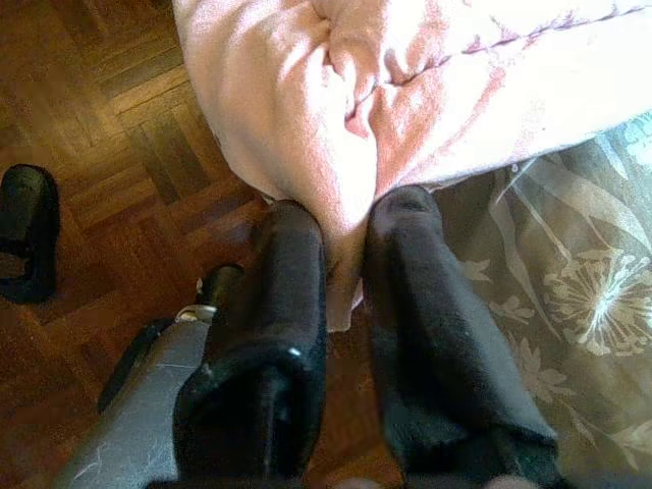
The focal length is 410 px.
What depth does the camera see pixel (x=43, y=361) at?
65.3 centimeters
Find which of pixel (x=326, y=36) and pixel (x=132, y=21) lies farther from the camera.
pixel (x=132, y=21)
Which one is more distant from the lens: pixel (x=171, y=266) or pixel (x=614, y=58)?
pixel (x=171, y=266)
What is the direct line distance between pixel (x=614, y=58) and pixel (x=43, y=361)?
79.3 centimeters
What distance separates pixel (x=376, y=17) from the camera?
8.8 centimeters
